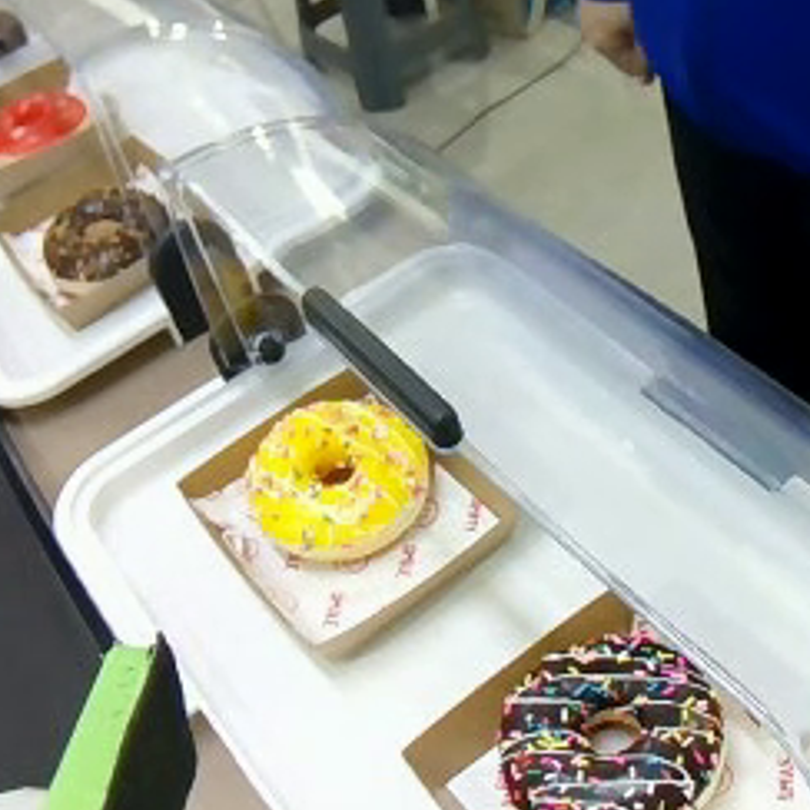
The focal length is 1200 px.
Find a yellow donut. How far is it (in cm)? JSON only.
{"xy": [340, 476], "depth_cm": 60.9}
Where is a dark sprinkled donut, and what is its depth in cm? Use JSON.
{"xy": [622, 682], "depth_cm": 48.5}
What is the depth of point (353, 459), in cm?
60.5
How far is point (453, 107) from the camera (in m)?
2.522
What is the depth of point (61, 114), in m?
0.902
